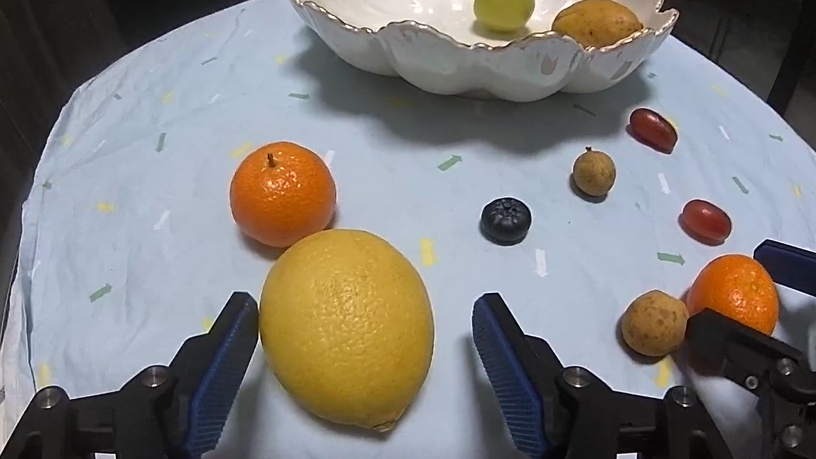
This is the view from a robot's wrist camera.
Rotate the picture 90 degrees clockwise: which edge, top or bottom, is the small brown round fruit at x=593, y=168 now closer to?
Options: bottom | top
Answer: bottom
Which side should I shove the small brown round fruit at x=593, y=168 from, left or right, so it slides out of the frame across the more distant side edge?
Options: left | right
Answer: right
